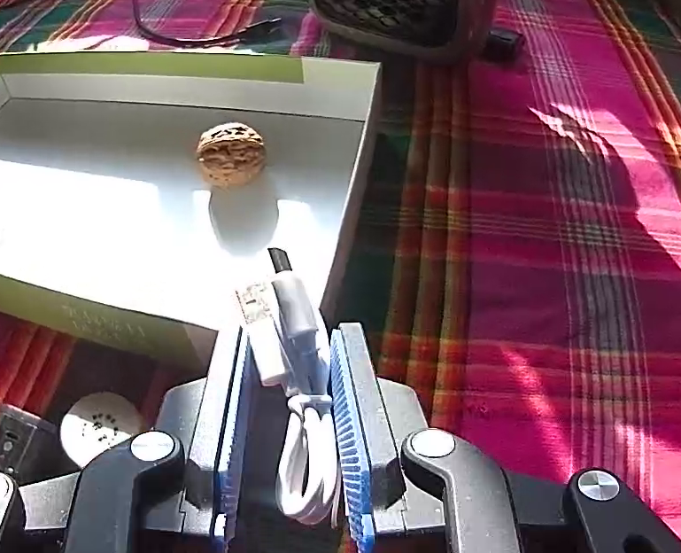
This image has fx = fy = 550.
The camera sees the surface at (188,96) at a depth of 27 centimeters.
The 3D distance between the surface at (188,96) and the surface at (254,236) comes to 10 centimeters.
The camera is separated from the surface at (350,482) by 8 centimeters.
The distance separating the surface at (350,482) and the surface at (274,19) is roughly 32 centimeters.
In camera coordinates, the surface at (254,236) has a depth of 22 centimeters.
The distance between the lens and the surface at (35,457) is 15 centimeters.
